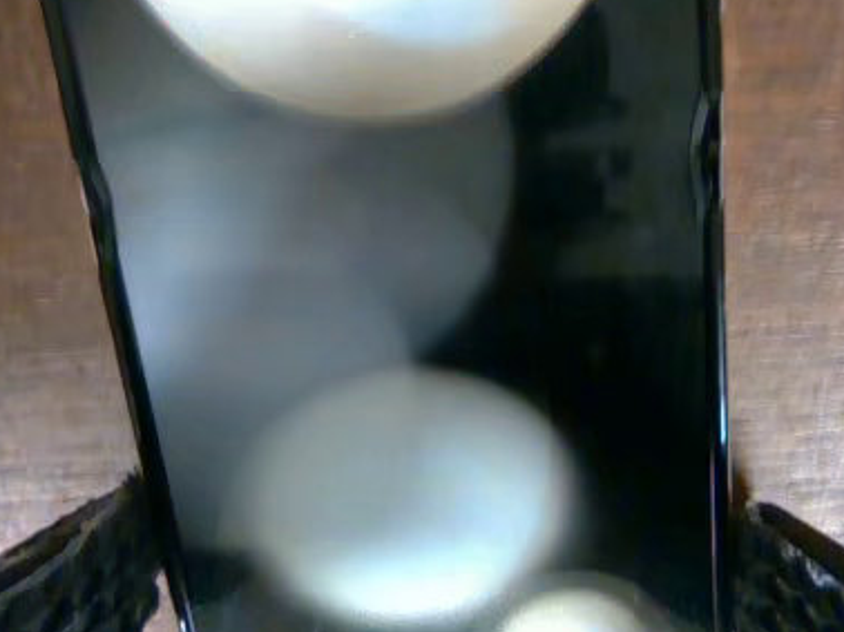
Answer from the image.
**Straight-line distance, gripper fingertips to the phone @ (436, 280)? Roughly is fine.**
The gap is 3 centimeters.

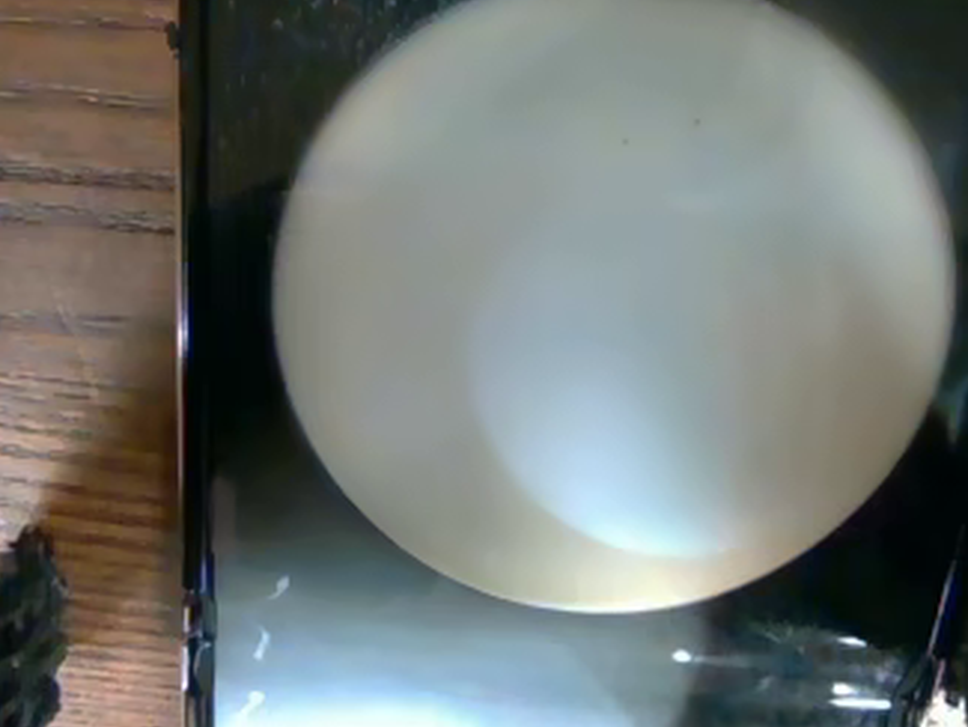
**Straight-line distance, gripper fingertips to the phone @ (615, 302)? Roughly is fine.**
The gap is 4 centimeters.

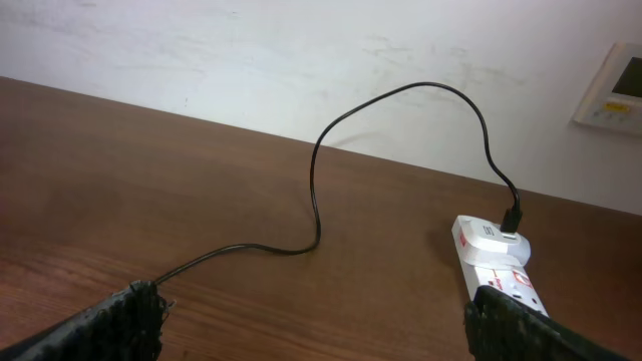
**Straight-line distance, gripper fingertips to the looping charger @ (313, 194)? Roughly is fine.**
The gap is 38 centimeters.

